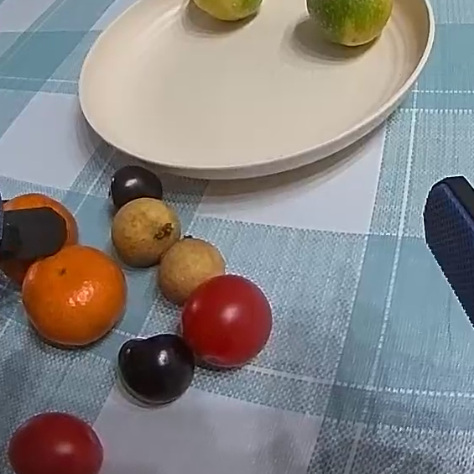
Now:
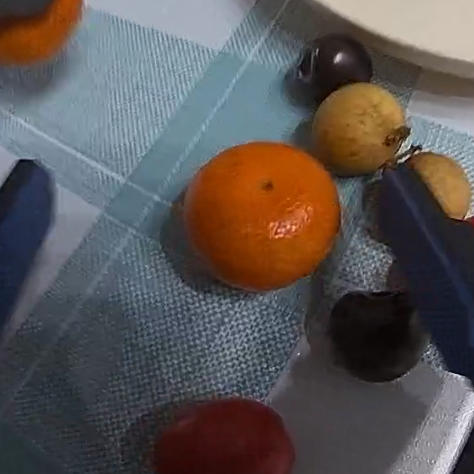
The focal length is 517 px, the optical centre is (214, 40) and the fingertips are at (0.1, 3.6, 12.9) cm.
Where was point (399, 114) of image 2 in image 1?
[168, 216]
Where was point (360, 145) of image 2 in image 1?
[134, 241]
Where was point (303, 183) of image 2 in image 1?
[88, 268]
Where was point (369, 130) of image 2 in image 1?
[139, 230]
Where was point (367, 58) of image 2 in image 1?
[155, 179]
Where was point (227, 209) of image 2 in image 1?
[40, 290]
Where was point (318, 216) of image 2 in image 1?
[101, 290]
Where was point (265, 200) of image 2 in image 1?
[61, 281]
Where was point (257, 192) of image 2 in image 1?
[56, 277]
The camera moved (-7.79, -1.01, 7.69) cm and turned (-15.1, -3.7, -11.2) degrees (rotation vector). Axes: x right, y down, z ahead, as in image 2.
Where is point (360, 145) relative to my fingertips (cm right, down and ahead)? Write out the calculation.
In image 1: (134, 241)
Lens distortion: too large to triangulate
Depth ≈ 16.1 cm
Right of the camera ≈ 4.8 cm
Down from the camera ≈ 3.4 cm
Offset = (right, down, depth) - fingertips = (4.8, 3.4, 16.1) - (0.1, 3.6, 12.9) = (4.7, -0.2, 3.2) cm
Would closing now pinch that exact spot? no
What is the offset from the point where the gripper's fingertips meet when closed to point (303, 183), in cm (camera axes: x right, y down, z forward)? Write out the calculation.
In image 1: (88, 268)
Lens distortion: too large to triangulate
Depth ≈ 14.3 cm
Right of the camera ≈ 2.6 cm
Down from the camera ≈ 4.1 cm
Offset = (right, down, depth) - fingertips = (2.6, 4.1, 14.3) - (0.1, 3.6, 12.9) = (2.5, 0.5, 1.4) cm
Would closing now pinch that exact spot? maybe
